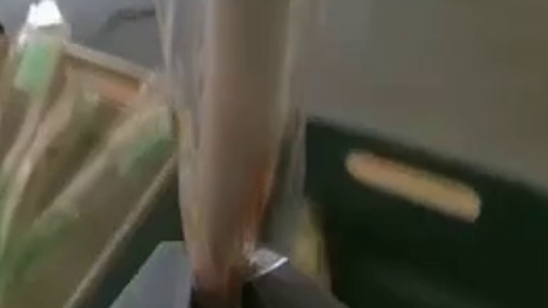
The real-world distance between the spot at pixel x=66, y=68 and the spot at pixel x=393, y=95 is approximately 1.2 m.
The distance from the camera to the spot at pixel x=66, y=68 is 0.3 m.
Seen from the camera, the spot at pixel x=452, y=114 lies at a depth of 1.4 m.
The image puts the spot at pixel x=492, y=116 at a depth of 1.4 m.
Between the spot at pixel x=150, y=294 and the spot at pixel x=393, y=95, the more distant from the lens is the spot at pixel x=393, y=95.
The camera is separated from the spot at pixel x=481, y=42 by 1.5 m.
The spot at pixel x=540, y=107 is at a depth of 1.3 m.
